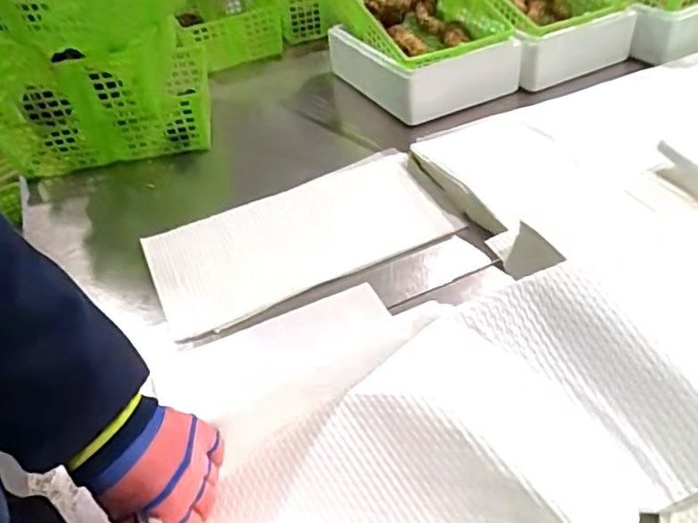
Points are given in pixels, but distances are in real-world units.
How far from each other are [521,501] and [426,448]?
79 mm

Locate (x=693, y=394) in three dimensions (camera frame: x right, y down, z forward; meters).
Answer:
(0.243, 0.094, 0.407)

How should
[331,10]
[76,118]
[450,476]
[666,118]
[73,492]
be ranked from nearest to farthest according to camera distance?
[450,476] < [73,492] < [76,118] < [666,118] < [331,10]

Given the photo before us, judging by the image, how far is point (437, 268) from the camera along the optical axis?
69.2cm

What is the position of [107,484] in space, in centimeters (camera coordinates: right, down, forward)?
(-16.6, 15.3, 39.8)

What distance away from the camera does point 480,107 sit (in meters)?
0.924

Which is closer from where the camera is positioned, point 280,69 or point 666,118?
point 666,118

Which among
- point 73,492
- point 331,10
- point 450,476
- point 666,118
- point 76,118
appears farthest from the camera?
point 331,10

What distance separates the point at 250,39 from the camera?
116.0cm

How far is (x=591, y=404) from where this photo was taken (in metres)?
0.434

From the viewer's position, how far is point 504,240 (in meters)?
0.603

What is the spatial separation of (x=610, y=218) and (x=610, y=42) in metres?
0.286

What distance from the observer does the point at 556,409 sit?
1.397 feet

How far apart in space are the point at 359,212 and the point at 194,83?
460 mm

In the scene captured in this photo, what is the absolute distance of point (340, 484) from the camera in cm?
44.9

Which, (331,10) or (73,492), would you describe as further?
(331,10)

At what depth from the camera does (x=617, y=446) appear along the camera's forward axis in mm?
414

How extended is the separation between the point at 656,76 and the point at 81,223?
884mm

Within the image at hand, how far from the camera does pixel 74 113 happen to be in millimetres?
841

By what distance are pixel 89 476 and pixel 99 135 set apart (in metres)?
0.653

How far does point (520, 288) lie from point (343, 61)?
2.268 feet

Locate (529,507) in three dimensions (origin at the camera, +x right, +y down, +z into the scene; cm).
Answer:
(11.3, 15.4, 36.2)

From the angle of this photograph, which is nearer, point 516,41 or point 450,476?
point 450,476
